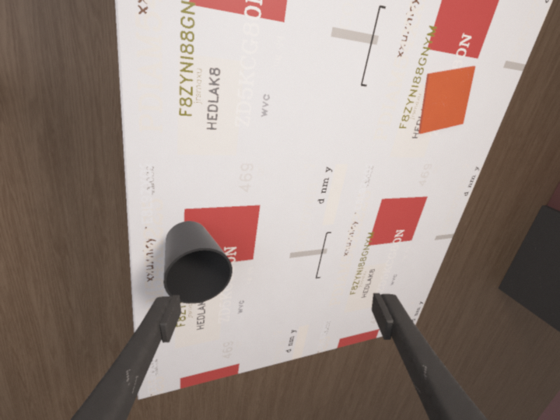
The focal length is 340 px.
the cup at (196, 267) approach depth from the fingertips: 12.2 inches
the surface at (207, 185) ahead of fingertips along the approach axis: 13.1 inches
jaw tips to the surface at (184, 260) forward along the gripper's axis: 12.5 inches
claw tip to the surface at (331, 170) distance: 16.3 inches
